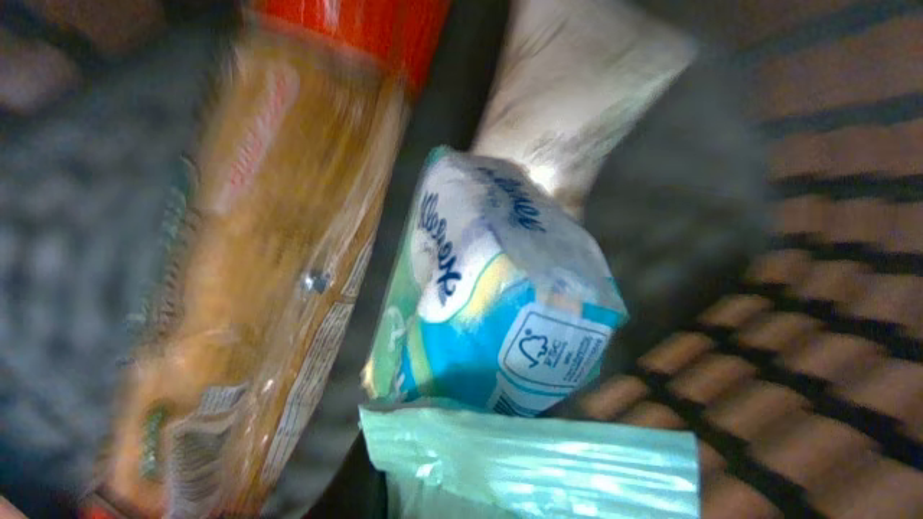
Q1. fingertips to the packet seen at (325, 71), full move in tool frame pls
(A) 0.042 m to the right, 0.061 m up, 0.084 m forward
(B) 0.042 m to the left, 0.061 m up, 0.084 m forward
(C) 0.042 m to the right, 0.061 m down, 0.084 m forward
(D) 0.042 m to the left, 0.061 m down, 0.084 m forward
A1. (B)

